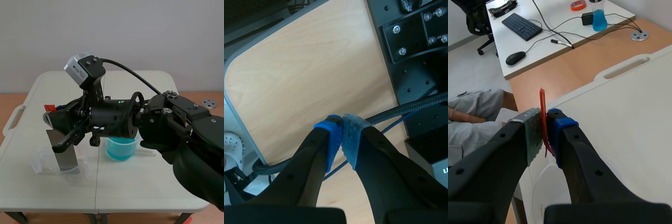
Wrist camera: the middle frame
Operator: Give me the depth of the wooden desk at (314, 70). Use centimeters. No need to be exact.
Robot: Estimated at 26 centimeters.
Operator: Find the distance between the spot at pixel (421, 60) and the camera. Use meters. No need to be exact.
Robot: That's 0.27 meters.
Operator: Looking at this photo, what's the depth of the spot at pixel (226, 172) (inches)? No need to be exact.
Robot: Roughly 27 inches.
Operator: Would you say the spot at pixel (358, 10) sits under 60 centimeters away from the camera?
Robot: Yes.
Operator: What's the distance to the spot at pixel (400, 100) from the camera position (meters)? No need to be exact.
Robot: Close to 0.28 meters.
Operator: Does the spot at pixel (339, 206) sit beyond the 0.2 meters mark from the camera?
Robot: Yes.
